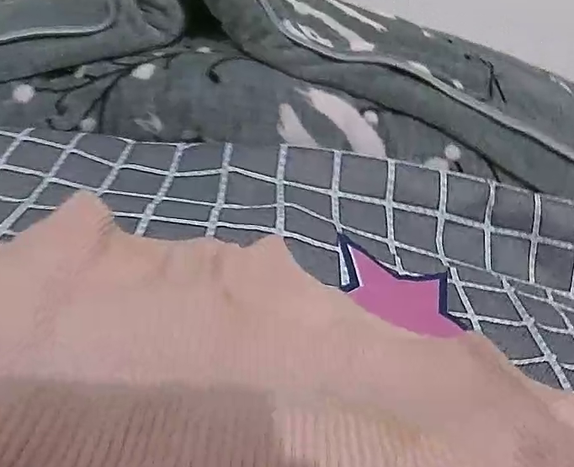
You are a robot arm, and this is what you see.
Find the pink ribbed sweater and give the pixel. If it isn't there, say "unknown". column 138, row 407
